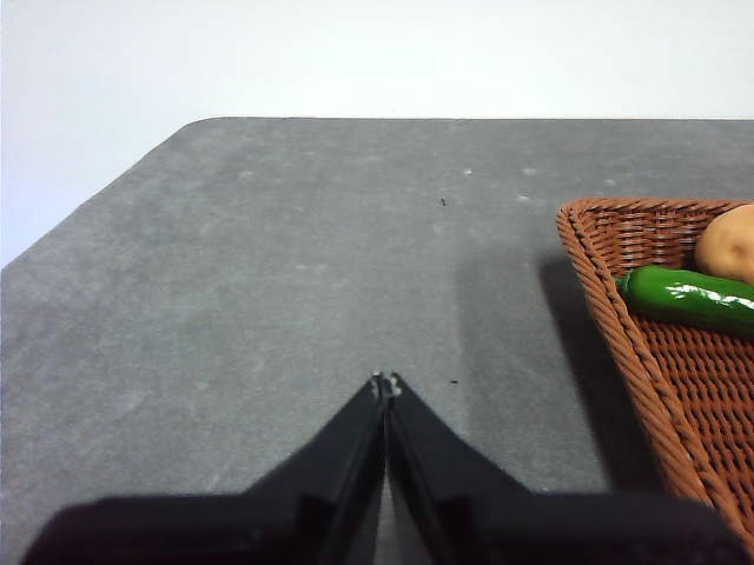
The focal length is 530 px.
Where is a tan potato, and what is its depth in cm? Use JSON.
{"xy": [726, 241], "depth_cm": 31.8}
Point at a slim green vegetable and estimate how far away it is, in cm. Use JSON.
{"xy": [666, 294], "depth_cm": 31.4}
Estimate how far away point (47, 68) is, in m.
0.703
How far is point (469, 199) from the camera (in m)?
0.514
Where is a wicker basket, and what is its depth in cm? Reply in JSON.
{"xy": [689, 377], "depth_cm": 28.7}
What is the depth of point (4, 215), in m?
0.811
